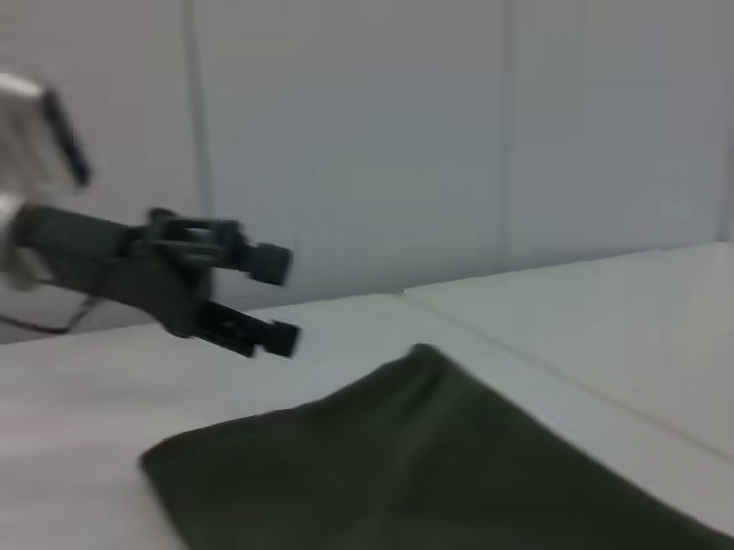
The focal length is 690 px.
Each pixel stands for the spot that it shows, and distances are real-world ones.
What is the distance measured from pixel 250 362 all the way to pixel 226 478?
223mm

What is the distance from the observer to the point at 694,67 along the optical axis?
3.390 feet

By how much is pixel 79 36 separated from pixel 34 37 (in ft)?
0.131

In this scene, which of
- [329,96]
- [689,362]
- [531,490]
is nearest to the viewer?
[531,490]

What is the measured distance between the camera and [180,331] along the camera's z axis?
43.9cm

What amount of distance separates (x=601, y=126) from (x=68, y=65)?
691 mm

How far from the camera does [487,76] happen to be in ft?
2.920

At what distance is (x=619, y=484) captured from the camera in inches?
16.76

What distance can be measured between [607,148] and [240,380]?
67.3 cm

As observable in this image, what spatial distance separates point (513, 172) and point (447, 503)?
629mm

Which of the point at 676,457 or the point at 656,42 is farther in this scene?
the point at 656,42

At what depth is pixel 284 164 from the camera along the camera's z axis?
2.631 feet

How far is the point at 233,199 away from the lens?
786mm

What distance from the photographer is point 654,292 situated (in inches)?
33.72

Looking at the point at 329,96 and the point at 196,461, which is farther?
the point at 329,96

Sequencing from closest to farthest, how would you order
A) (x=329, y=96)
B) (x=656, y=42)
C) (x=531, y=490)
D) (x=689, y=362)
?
1. (x=531, y=490)
2. (x=689, y=362)
3. (x=329, y=96)
4. (x=656, y=42)

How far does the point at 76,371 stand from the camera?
1.950ft

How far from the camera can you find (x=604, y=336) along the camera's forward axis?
2.285ft

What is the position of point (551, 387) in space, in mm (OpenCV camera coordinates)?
(144, 91, 570)

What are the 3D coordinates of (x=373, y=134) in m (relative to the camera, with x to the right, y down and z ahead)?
(-0.001, -0.172, 0.841)

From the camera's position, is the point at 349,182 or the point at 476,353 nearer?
the point at 476,353

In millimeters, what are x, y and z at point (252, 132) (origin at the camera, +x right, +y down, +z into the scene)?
(-136, -161, 777)

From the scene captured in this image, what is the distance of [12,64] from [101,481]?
1.432 feet
